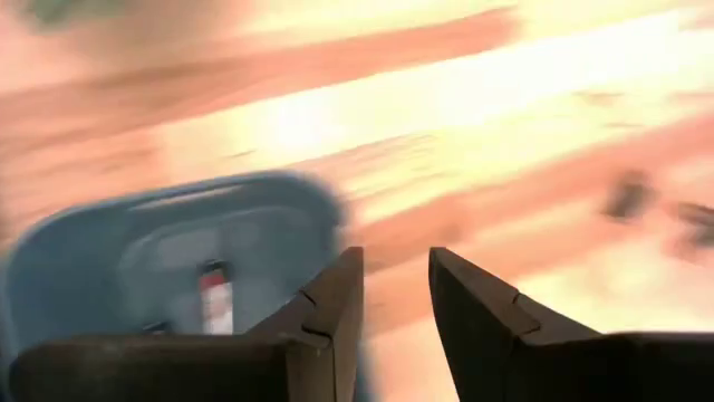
### the teal plastic bin seen at column 167, row 241 further than 400 mm from cam
no

### what is distance of the point at column 314, row 222 to the camera
243 mm

### Is the point at column 152, row 38 farther from the camera than the point at column 585, row 317?
no

### please estimate depth for the point at column 331, row 371
65 mm

### Need depth of the point at column 105, row 303 from the camera.
207 mm

### Would you say the point at column 597, row 34 lies more than 410 mm from where the camera is?
no

### Could you estimate how far the point at column 379, row 271 is from the camera?
254 mm

